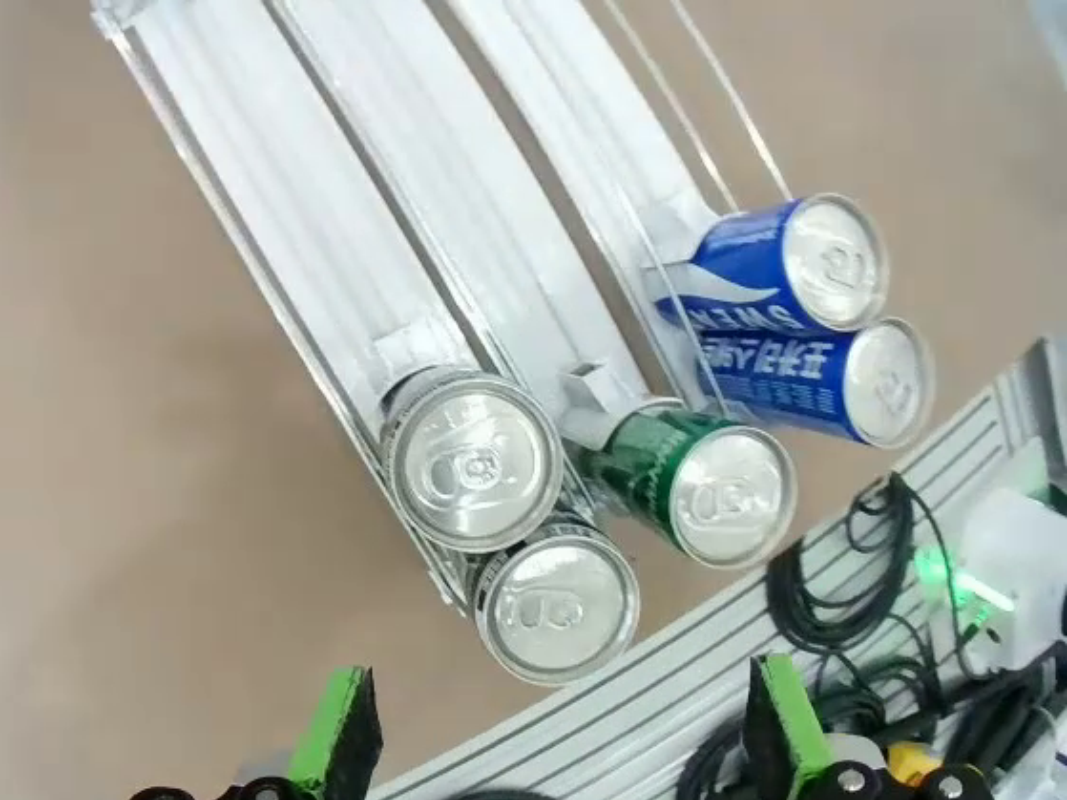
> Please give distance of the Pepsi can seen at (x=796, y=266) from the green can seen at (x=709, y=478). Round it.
Approx. 8 centimeters.
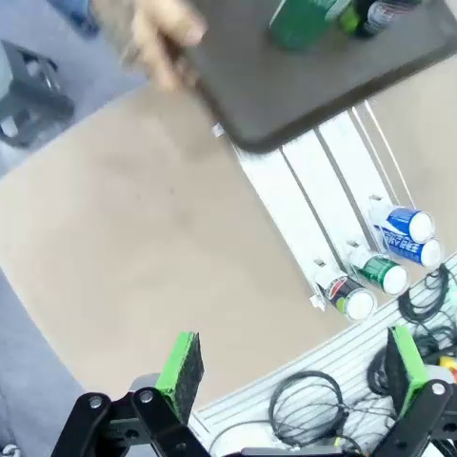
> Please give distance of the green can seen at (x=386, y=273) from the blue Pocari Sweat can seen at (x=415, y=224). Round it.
Approx. 9 centimeters.
